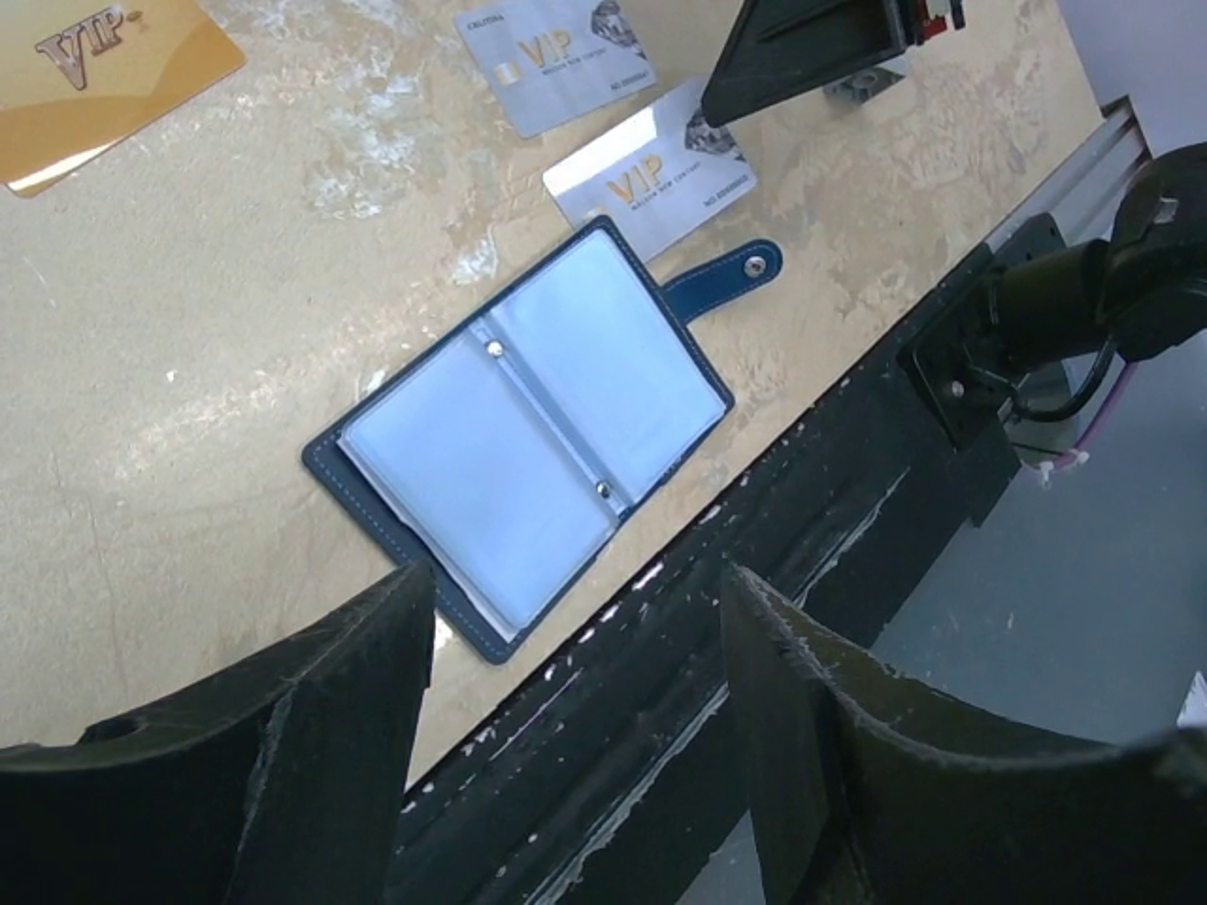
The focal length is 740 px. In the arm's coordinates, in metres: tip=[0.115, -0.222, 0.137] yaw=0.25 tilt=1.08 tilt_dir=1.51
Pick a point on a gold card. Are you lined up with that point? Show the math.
Gold card: pixel (89, 70)
Going straight down, the gripper lands at: (408, 575)
Gap right in the image ~ -0.106 m
Gap up in the image ~ 0.152 m
Image right, in the arm's axes = (cos(yaw), sin(yaw)) = (cos(0.25), sin(0.25)) = (0.969, 0.247)
Image up, in the arm's axes = (-sin(yaw), cos(yaw)) = (-0.247, 0.969)
Move = gap right * image right + gap up * image up = -0.106 * (0.969, 0.247) + 0.152 * (-0.247, 0.969) = (-0.140, 0.121) m
Target = tip + move = (0.115, -0.222) + (-0.140, 0.121) = (-0.025, -0.101) m
Distance to move = sqrt((-0.140)**2 + 0.121**2) = 0.185 m
Lined up (within 0.02 m)? 0.185 >= 0.02, so no
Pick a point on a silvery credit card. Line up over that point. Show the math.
Silvery credit card: pixel (664, 170)
Going straight down, the gripper lands at: (408, 575)
Gap right in the image ~ 0.109 m
Gap up in the image ~ 0.184 m
Image right, in the arm's axes = (cos(yaw), sin(yaw)) = (cos(0.25), sin(0.25)) = (0.969, 0.247)
Image up, in the arm's axes = (-sin(yaw), cos(yaw)) = (-0.247, 0.969)
Move = gap right * image right + gap up * image up = 0.109 * (0.969, 0.247) + 0.184 * (-0.247, 0.969) = (0.060, 0.205) m
Target = tip + move = (0.115, -0.222) + (0.060, 0.205) = (0.175, -0.017) m
Distance to move = sqrt(0.060**2 + 0.205**2) = 0.214 m
Lined up before the move (within 0.02 m)? 0.214 >= 0.02, so no
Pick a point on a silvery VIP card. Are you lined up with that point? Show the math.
Silvery VIP card: pixel (555, 57)
Going straight down, the gripper lands at: (408, 575)
Gap right in the image ~ 0.051 m
Gap up in the image ~ 0.218 m
Image right, in the arm's axes = (cos(yaw), sin(yaw)) = (cos(0.25), sin(0.25)) = (0.969, 0.247)
Image up, in the arm's axes = (-sin(yaw), cos(yaw)) = (-0.247, 0.969)
Move = gap right * image right + gap up * image up = 0.051 * (0.969, 0.247) + 0.218 * (-0.247, 0.969) = (-0.004, 0.224) m
Target = tip + move = (0.115, -0.222) + (-0.004, 0.224) = (0.111, 0.002) m
Distance to move = sqrt((-0.004)**2 + 0.224**2) = 0.224 m
Lined up (within 0.02 m)? 0.224 >= 0.02, so no
